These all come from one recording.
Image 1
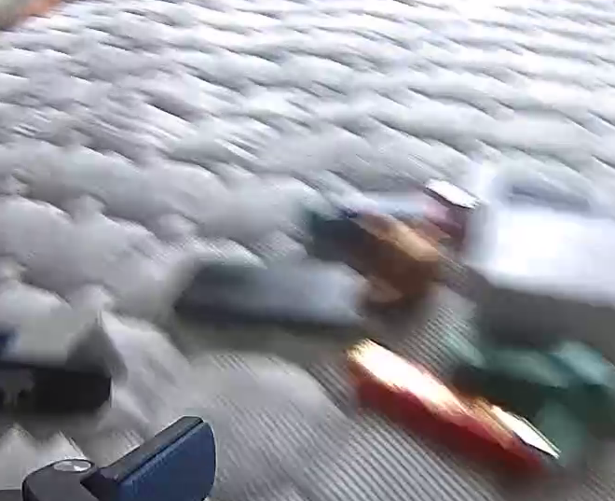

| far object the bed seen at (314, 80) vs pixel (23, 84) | Pixel (23, 84) |
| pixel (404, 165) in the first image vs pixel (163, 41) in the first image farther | Pixel (163, 41) in the first image |
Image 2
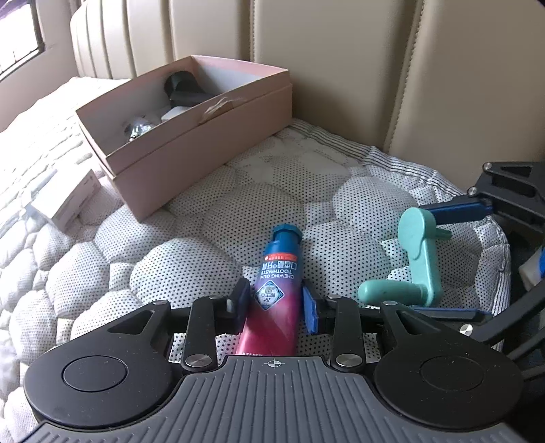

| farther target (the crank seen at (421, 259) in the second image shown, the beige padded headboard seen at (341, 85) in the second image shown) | The beige padded headboard |
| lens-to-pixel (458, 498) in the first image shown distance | 21.2 cm |
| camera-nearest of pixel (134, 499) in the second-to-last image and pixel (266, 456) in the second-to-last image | Pixel (134, 499) in the second-to-last image |
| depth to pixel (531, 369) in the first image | 23.2 cm |
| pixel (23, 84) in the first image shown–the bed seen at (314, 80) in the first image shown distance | 31.0 cm |
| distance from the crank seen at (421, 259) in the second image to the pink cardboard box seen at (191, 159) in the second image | 19.0 cm |
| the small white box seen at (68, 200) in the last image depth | 18.8 cm |
